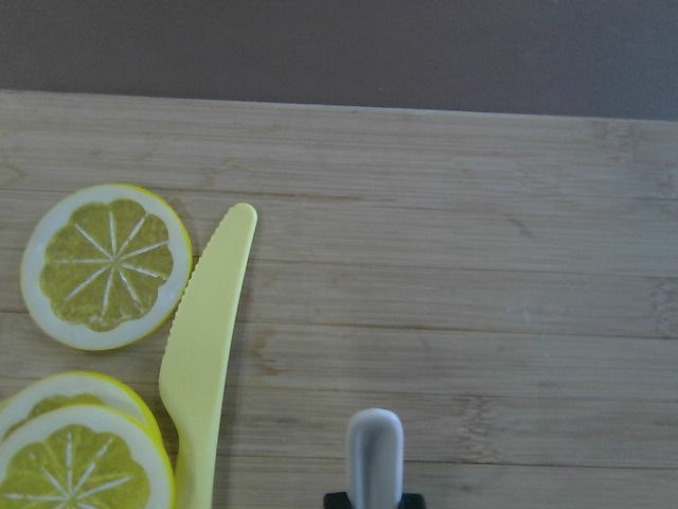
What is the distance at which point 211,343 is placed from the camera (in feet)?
0.56

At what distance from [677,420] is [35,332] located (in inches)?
9.20

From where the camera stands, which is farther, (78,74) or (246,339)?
(78,74)

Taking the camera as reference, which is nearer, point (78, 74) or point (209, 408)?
point (209, 408)

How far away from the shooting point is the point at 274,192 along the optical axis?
18.7 centimetres

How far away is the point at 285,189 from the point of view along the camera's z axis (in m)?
0.19

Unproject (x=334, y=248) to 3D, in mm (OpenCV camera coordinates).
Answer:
(-2, -3, 185)

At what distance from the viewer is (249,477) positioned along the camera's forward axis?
6.69 inches

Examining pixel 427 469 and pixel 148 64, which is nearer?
pixel 427 469

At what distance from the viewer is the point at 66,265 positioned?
17.6 centimetres

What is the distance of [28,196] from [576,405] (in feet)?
0.71

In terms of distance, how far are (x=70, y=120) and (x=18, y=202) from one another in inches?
1.43

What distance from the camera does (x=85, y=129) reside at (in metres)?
0.19

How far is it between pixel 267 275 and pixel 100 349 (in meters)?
0.06

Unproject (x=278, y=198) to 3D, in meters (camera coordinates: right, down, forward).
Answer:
(-0.023, -0.022, 0.187)

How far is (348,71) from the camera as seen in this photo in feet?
0.67

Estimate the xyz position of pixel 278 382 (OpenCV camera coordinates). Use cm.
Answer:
(-2.2, 4.5, 17.6)

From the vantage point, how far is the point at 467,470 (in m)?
0.17

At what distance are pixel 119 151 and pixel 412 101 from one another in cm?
11.8

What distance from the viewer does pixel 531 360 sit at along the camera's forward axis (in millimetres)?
180

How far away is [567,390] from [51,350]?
186 millimetres
